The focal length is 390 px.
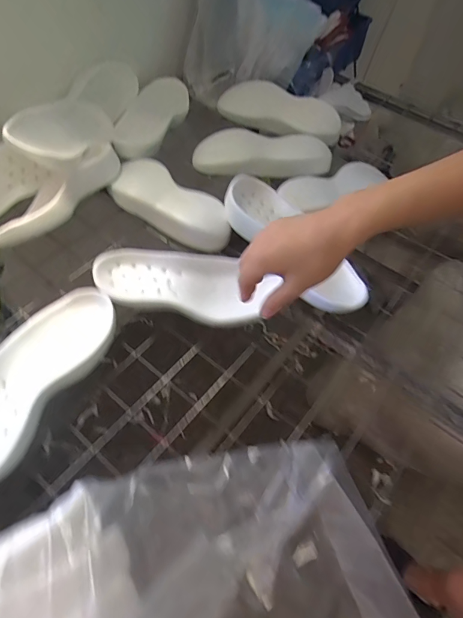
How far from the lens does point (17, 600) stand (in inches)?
12.77

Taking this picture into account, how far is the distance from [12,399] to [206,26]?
0.933 m

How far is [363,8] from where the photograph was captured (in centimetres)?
122.0

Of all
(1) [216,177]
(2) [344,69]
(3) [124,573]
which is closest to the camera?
(3) [124,573]

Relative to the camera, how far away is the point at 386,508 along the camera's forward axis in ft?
3.852

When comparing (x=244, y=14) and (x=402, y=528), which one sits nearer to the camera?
(x=244, y=14)

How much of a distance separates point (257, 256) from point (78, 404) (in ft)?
3.669

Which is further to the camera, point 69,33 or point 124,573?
point 69,33

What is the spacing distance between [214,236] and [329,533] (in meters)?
0.483

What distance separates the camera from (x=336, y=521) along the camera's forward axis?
0.476 m

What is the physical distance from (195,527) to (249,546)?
0.069 meters

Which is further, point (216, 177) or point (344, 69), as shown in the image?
point (344, 69)

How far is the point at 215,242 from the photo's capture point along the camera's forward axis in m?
0.710

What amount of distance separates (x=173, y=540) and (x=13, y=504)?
608 millimetres

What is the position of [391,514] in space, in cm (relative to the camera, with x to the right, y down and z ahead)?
(47.7, 61.1, 116.6)

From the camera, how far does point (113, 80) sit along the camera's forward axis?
86.5 centimetres

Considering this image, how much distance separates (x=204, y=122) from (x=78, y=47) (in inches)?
12.98

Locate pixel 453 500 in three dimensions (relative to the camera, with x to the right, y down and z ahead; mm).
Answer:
(664, 572, 1171)

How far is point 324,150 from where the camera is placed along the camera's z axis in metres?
0.848

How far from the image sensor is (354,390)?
119.3cm

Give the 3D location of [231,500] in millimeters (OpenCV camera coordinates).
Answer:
(0, 240, 491)

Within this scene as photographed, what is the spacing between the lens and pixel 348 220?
30.9 centimetres

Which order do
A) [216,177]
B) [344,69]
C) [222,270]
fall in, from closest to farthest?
[222,270], [216,177], [344,69]
